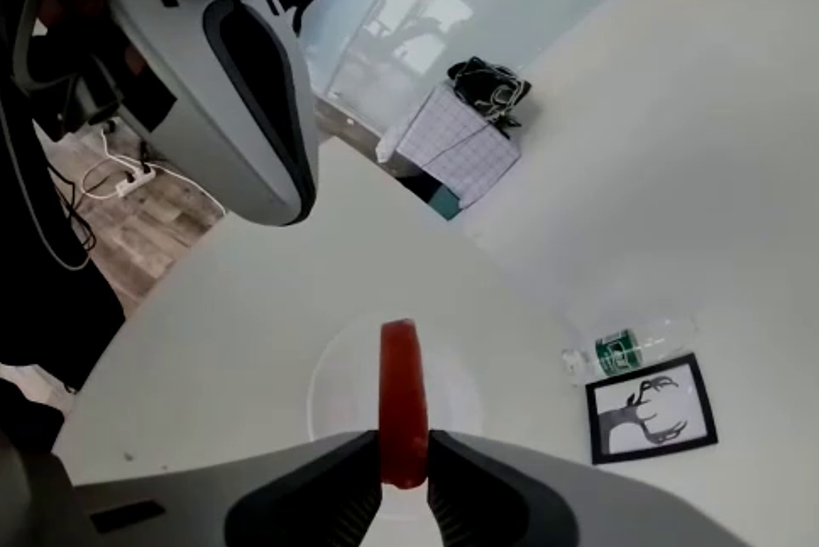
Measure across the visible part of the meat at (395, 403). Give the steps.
Physical size ≈ 2.0 cm
Endpoints: (379, 403), (425, 403)
Size in pixels = 425 − 379 = 46 px
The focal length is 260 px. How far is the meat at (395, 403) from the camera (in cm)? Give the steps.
Depth = focal length × physical size ÷ size in pixels = 260 × 2.0 ÷ 46 = 11.3 cm
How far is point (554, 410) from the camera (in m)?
0.326
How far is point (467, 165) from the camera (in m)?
1.350
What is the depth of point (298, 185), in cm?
8.8
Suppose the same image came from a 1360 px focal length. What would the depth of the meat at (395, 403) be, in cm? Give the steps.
Depth = focal length × physical size ÷ size in pixels = 1360 × 2.0 ÷ 46 = 59.1 cm
